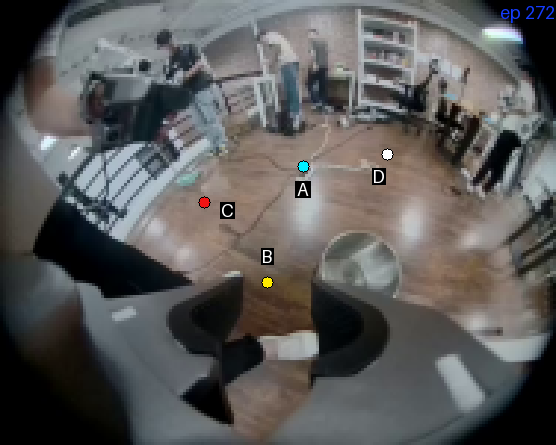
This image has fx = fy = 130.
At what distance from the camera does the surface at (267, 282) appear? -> Estimated at 22.7 inches.
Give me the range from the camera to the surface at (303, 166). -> I'd estimate 39.8 inches.
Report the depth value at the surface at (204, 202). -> 38.9 inches.
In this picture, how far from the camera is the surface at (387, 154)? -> It's 37.8 inches away.
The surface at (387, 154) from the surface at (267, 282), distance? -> Estimated: 58.3 inches.
